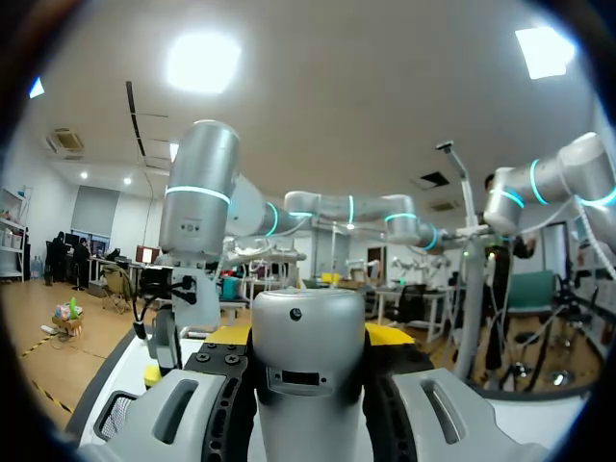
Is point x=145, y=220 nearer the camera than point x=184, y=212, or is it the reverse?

point x=184, y=212

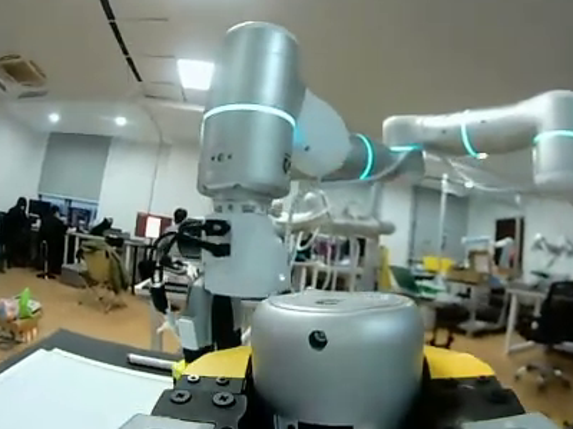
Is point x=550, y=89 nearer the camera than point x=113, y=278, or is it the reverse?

point x=550, y=89

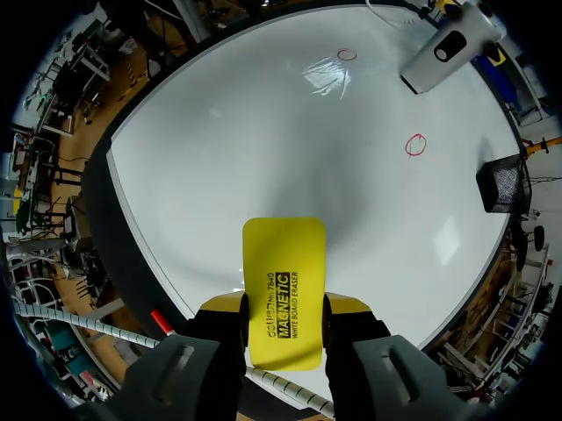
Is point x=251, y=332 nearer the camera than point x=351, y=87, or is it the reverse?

point x=251, y=332

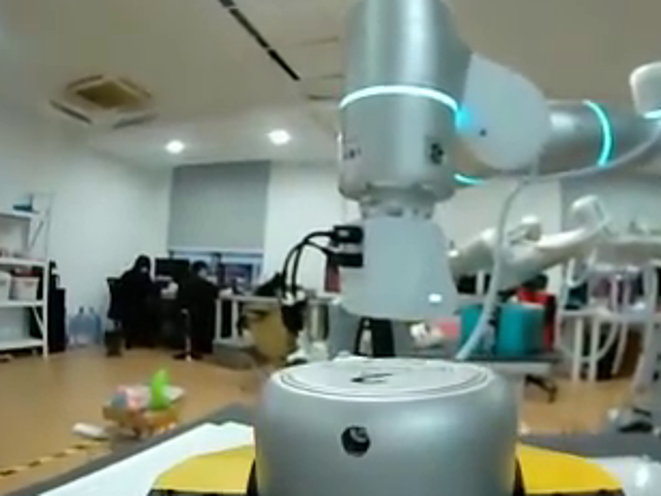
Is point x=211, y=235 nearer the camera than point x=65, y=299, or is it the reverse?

point x=65, y=299

